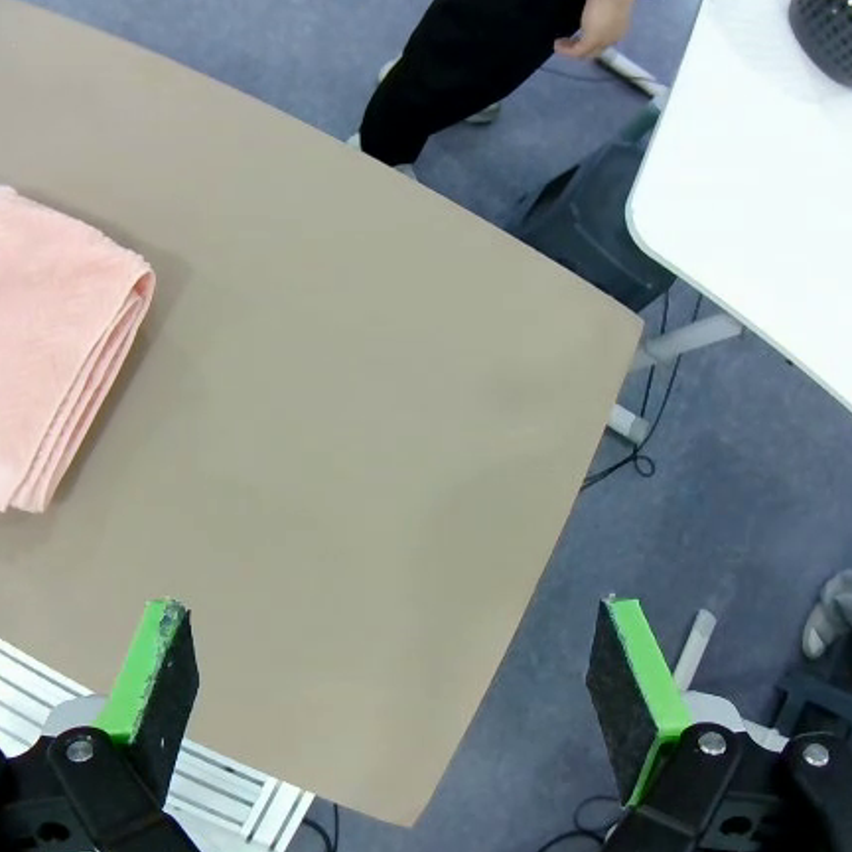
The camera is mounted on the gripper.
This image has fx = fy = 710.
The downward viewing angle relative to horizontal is 73°.
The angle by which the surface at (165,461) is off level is 0°.
